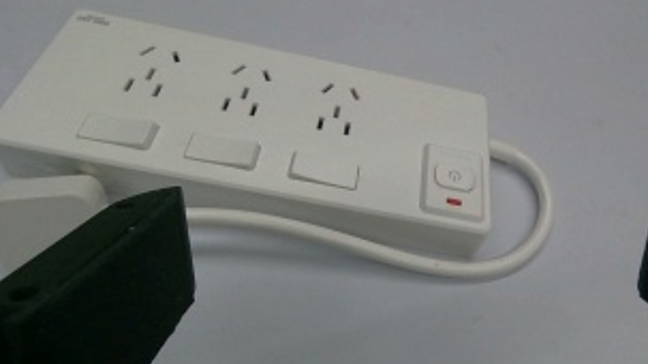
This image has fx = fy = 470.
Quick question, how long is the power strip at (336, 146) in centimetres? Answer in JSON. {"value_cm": 20.9}
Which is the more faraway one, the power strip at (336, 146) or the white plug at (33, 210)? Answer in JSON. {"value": "power strip"}
